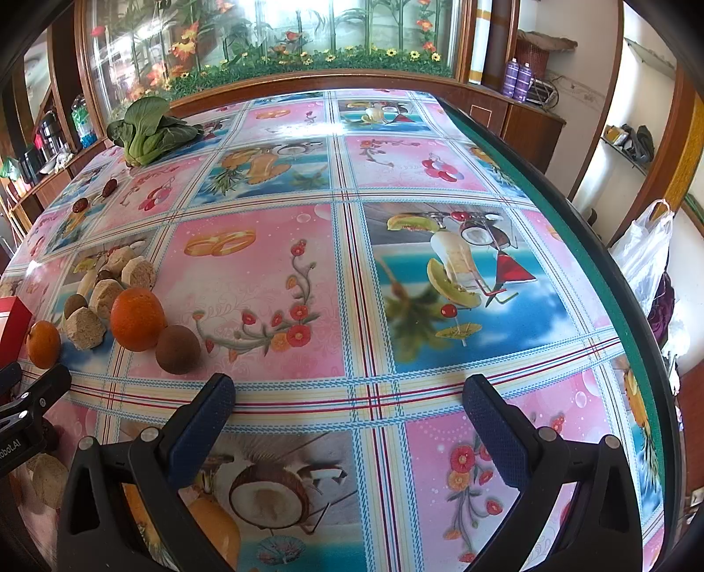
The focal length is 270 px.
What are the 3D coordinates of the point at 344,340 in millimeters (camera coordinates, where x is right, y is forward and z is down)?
(-2, 127, 20)

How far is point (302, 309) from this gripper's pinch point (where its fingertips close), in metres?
0.040

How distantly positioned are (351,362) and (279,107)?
1.381 ft

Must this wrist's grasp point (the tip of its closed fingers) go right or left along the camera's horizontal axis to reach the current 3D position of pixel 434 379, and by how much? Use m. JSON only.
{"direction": "right", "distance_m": 0.037}

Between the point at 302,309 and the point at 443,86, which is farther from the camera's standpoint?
the point at 443,86

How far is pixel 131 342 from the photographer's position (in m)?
0.104

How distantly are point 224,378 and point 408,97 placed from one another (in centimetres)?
48.9

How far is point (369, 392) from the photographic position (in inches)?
4.41

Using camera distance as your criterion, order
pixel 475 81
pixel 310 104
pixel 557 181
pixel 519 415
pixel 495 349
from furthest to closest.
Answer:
pixel 557 181 → pixel 475 81 → pixel 310 104 → pixel 495 349 → pixel 519 415

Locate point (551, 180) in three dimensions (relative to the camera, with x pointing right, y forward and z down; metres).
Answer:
(1.136, 1.102, -0.656)

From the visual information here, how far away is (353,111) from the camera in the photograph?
1.097 ft

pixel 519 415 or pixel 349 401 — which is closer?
pixel 519 415

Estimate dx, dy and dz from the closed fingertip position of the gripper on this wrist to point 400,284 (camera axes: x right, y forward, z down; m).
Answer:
(0.027, 0.018, -0.043)

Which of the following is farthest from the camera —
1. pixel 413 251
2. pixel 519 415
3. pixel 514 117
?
pixel 514 117

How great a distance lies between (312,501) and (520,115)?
1.455 metres

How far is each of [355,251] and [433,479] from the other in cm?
12.9

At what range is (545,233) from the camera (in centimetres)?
18.2

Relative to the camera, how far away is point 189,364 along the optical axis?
0.109 m

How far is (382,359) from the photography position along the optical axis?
0.121m

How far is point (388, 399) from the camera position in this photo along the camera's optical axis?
11.0cm

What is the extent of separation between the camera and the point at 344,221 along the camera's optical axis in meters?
0.179

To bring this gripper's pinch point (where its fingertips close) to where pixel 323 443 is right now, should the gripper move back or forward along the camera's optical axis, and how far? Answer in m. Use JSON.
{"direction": "back", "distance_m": 0.030}

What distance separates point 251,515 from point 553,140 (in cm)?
169.8

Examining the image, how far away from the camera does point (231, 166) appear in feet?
0.780

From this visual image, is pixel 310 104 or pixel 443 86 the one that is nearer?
pixel 310 104

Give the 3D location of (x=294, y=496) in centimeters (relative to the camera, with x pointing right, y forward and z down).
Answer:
(-2.1, 8.4, 7.9)

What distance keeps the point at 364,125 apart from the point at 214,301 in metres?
0.298
